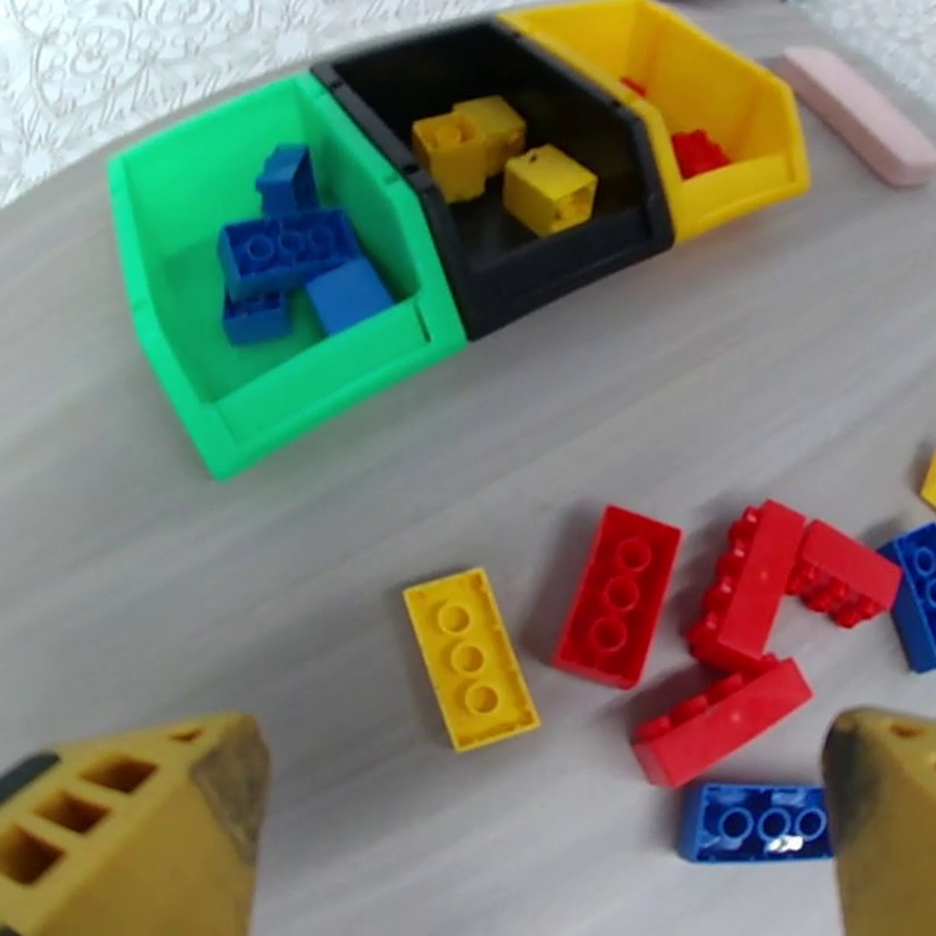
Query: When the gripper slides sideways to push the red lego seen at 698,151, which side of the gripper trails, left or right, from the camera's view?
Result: Left.
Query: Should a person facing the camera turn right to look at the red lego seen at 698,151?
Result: No.
